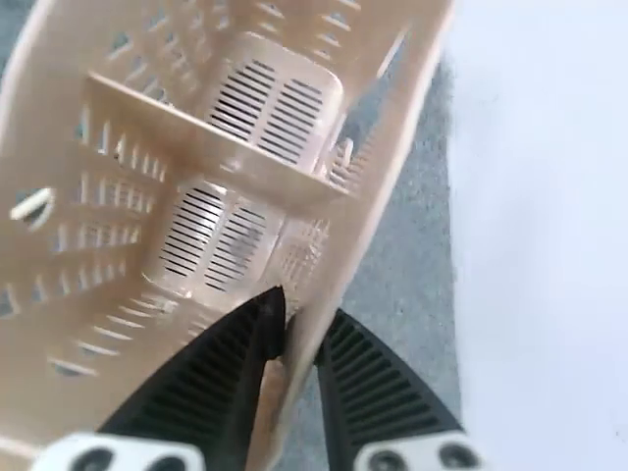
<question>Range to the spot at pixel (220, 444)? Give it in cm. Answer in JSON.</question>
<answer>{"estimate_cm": 7.8}</answer>
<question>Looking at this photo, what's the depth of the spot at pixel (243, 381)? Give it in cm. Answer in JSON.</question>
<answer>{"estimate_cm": 9.6}</answer>
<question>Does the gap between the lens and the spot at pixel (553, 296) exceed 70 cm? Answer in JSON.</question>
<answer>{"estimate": false}</answer>
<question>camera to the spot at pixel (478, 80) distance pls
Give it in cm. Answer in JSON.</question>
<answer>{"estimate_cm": 32.1}</answer>
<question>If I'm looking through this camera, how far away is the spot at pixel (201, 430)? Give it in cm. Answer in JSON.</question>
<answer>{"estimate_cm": 8.1}</answer>
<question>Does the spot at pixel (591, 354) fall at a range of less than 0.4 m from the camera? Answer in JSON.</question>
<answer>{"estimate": true}</answer>
